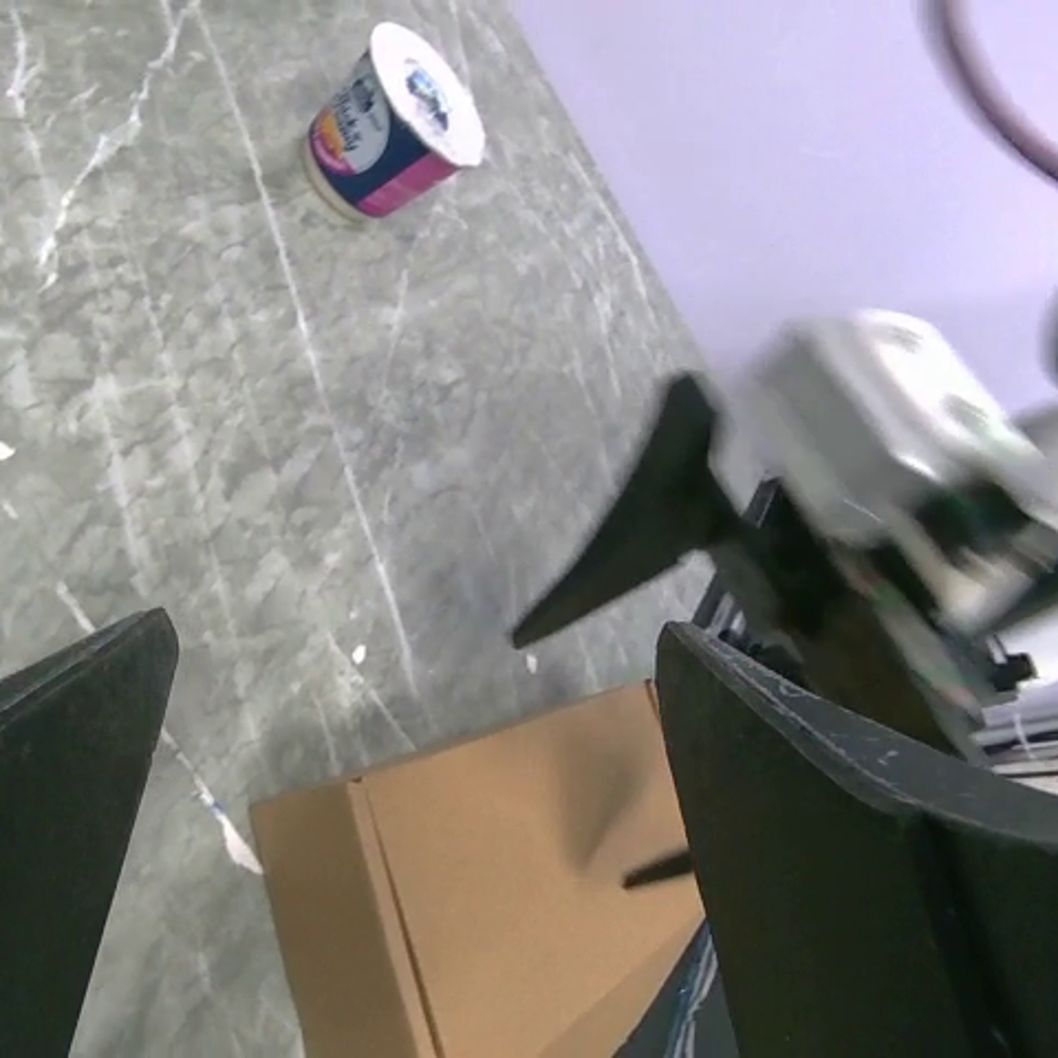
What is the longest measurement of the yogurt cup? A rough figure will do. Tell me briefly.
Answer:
Around 83 millimetres, longest side.
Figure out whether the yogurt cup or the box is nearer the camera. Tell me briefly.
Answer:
The box is closer to the camera.
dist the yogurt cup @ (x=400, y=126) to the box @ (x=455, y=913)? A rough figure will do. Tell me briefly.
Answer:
Just about 311 millimetres.
